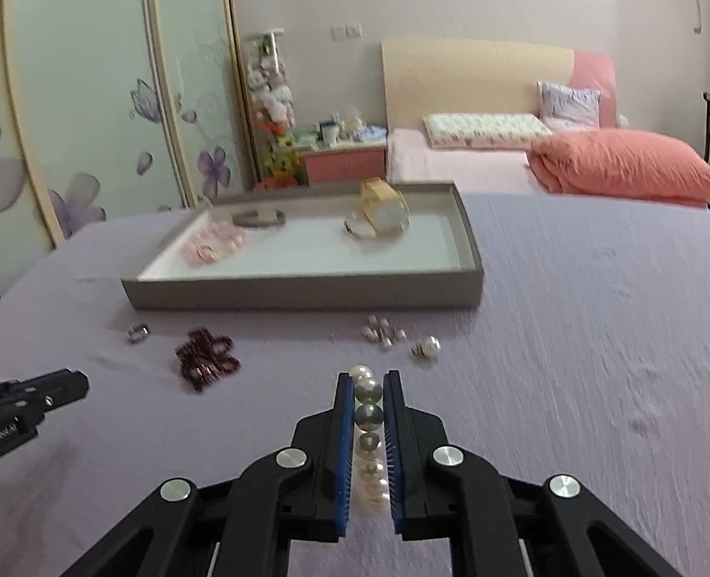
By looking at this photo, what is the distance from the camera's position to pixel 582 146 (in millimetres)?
1036

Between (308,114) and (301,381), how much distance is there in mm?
2250

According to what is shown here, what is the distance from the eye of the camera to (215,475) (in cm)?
18.6

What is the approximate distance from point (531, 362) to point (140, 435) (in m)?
0.268

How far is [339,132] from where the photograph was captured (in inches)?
80.07

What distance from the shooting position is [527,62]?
5.822 feet

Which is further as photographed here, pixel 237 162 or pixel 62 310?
pixel 237 162

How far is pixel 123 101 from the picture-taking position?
3.630ft

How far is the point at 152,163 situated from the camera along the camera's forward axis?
1.336m

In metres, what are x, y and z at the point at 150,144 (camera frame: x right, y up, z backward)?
(-0.847, 0.590, -1.312)

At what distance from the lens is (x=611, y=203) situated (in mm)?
436

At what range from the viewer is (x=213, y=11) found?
160.8 centimetres

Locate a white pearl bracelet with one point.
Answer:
(369, 436)

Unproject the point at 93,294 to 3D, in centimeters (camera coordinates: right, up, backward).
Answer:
(-31.1, -0.7, -37.2)

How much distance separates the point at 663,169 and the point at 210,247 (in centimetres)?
134.6

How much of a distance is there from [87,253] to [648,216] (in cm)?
82.9

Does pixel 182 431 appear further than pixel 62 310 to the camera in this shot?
No

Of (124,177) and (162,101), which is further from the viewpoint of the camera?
(162,101)
